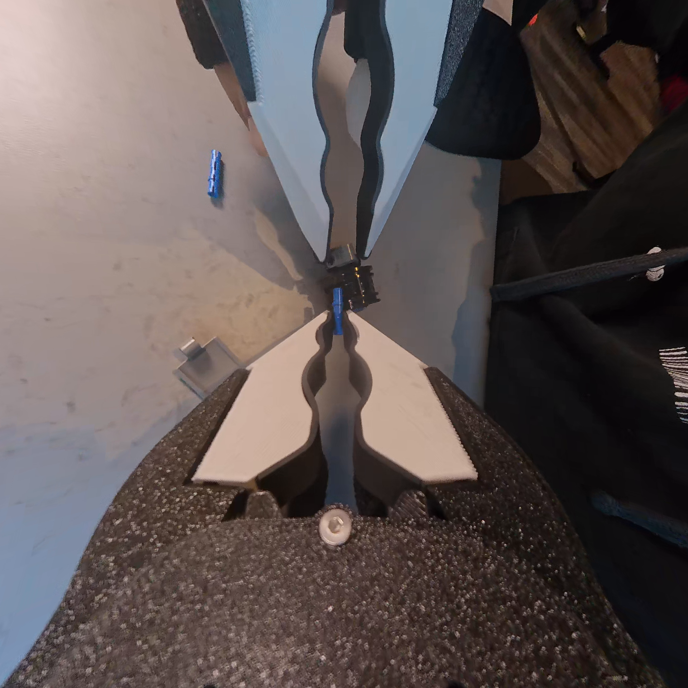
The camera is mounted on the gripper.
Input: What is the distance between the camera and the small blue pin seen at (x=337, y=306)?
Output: 0.146 m
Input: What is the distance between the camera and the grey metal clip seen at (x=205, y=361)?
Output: 0.139 m
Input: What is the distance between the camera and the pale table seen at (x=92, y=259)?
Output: 0.123 m
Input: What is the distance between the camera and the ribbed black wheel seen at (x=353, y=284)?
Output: 0.150 m
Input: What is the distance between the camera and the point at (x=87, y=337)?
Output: 0.120 m
